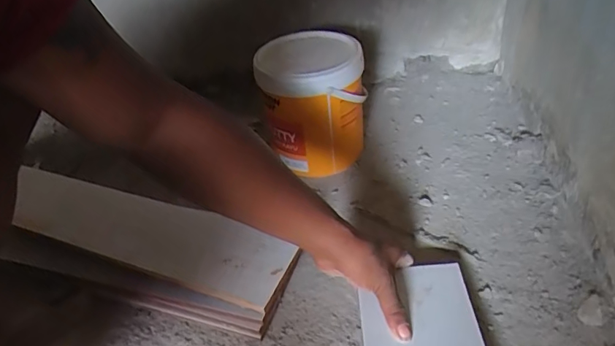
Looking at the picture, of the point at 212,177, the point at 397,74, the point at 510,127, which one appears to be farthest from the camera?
the point at 397,74

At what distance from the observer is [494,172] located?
688 millimetres

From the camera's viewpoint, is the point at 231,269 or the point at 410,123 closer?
the point at 231,269

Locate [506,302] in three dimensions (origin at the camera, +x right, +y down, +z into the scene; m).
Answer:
(0.216, 0.141, 0.515)

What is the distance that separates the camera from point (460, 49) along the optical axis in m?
0.898

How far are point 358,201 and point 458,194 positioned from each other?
13.9 cm

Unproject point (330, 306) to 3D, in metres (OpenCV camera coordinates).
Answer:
(0.026, 0.151, 0.537)

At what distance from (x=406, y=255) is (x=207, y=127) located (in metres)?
0.276

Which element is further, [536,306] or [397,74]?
[397,74]

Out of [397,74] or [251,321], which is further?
[397,74]

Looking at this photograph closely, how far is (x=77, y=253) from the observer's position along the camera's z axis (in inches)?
22.23

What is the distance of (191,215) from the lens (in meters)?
0.600

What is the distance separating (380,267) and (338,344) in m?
0.099

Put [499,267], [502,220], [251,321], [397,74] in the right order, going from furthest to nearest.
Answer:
[397,74] → [502,220] → [499,267] → [251,321]

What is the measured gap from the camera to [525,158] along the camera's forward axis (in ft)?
2.256

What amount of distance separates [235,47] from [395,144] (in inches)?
14.32

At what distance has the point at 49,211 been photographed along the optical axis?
1.966ft

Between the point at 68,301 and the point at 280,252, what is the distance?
265 millimetres

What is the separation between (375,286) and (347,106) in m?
0.269

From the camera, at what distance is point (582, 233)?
1.857 feet

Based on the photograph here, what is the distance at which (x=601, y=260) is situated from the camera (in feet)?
1.724

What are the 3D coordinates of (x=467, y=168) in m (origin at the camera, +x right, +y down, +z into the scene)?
(0.234, -0.006, 0.694)

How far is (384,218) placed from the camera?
631 millimetres
